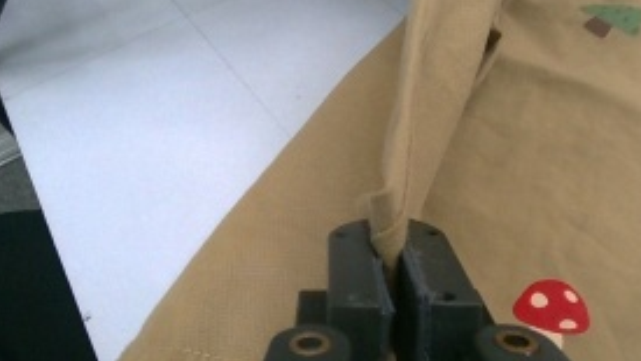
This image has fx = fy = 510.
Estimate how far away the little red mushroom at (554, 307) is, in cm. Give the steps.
Physical size ≈ 2.4 cm
Edges: (513, 307), (586, 307)
Apparent size = 586 - 513 = 73 px
Distance from the camera = focal length × physical size / apparent size = 510 × 2.4 / 73 = 16.8 cm
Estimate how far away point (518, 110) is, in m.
0.217
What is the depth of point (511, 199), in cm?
19.5
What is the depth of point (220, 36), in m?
0.273
